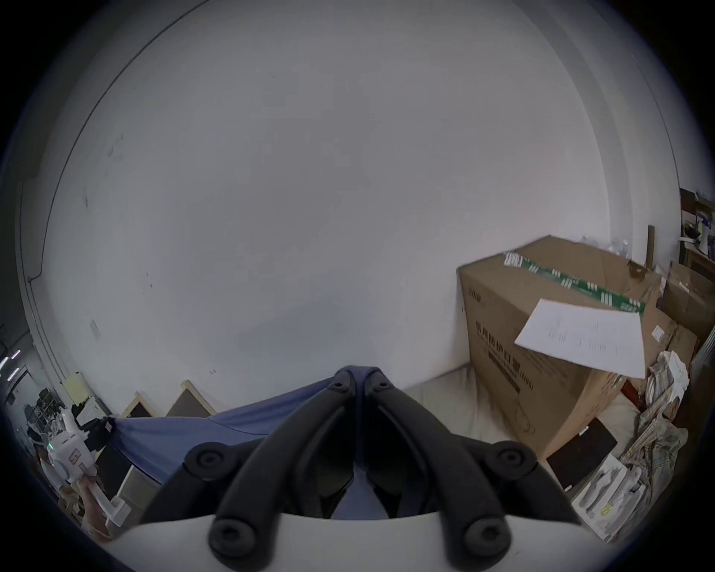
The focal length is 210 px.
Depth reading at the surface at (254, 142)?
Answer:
56.8cm from the camera.
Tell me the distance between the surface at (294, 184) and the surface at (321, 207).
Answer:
I'd say 12.1cm.
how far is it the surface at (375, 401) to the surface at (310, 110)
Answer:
Approximately 80.6cm.
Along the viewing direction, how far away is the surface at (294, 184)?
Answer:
That's 63.2cm.
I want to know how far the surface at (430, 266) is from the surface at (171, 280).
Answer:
That's roughly 111.4cm.
